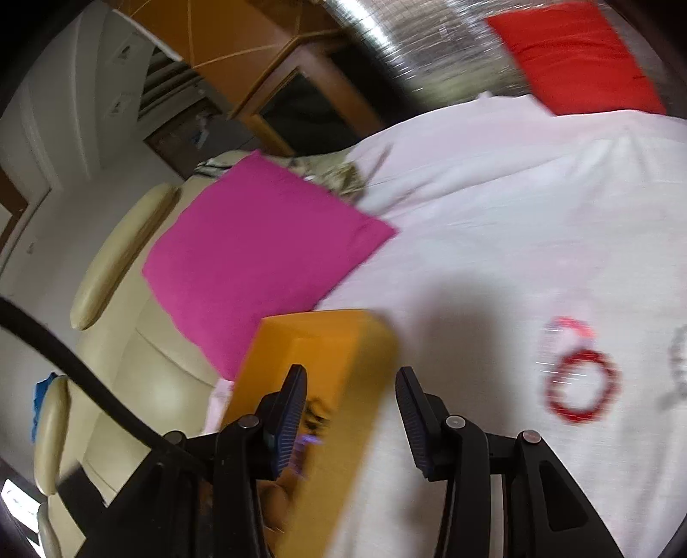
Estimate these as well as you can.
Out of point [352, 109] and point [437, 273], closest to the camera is point [437, 273].
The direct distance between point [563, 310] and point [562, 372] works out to 54 mm.
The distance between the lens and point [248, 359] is 345 mm.
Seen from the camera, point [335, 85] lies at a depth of 550 mm.
